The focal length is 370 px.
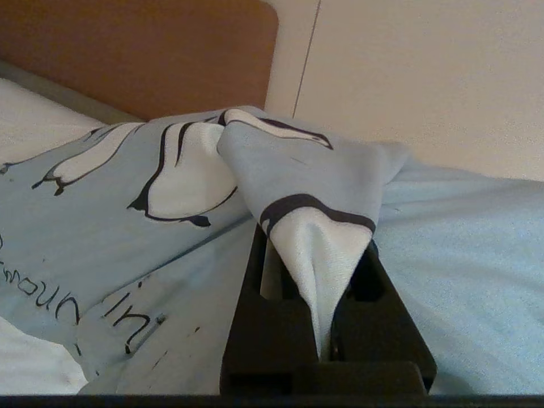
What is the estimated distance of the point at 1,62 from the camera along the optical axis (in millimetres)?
951

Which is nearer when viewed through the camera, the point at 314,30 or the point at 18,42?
the point at 314,30

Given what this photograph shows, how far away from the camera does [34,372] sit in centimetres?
49.0

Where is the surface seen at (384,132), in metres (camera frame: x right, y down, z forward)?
(0.200, -0.127, 0.652)

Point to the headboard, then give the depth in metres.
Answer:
(141, 50), 0.754 metres

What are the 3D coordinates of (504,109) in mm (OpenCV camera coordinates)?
(356, -145, 553)

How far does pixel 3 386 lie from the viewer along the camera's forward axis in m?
0.472

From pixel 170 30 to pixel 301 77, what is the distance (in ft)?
0.890

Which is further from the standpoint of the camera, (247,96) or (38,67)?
(38,67)

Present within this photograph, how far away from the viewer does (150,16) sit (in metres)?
0.706

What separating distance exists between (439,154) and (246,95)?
1.215 feet

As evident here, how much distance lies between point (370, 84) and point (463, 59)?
0.468 feet

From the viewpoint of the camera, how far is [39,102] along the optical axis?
823mm

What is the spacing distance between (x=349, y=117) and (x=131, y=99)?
0.495 meters

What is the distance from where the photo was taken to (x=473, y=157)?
609mm

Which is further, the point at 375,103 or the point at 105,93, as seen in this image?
the point at 105,93

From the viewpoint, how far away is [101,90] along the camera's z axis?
33.66 inches

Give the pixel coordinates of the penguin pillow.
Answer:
(101, 227)

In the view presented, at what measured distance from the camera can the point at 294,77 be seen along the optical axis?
664 mm
